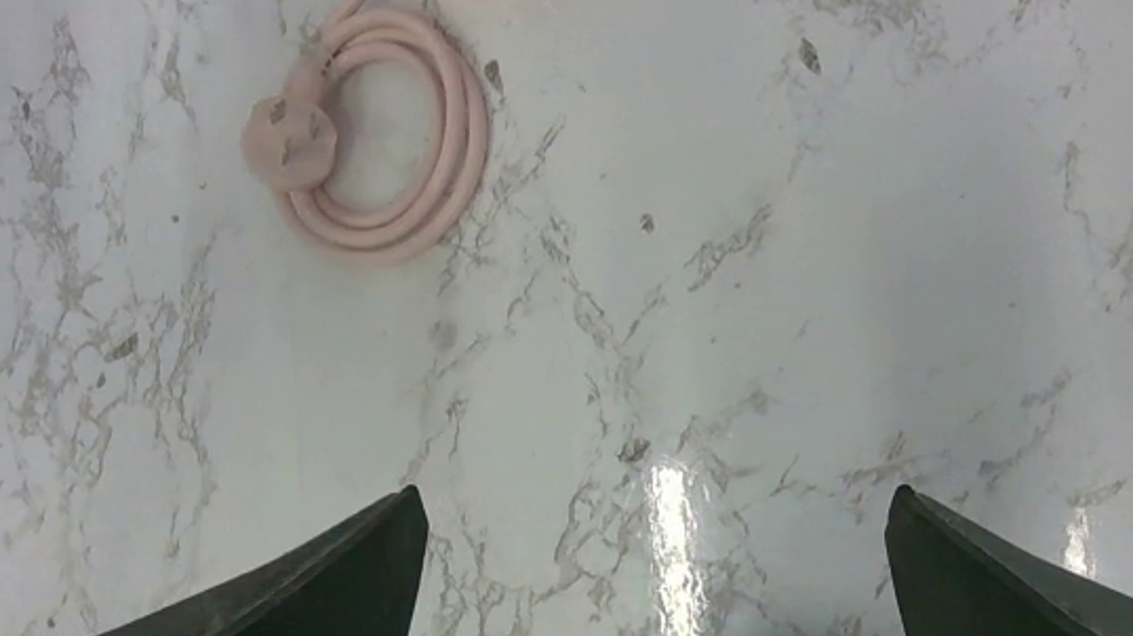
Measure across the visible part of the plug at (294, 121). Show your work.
Real size ≈ 3.2 cm
Edges: (246, 124), (330, 119)
Apparent size = √((330 − 246)² + (124 − 119)²) = 84 px
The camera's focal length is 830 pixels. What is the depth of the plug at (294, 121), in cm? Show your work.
Distance from the camera = focal length × real size ÷ apparent size = 830 × 3.2 ÷ 84 = 31.6 cm
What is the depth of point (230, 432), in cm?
37.7
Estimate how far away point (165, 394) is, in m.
0.393
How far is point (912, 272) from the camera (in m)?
0.268
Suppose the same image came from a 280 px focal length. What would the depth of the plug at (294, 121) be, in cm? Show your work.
Distance from the camera = focal length × real size ÷ apparent size = 280 × 3.2 ÷ 84 = 10.7 cm
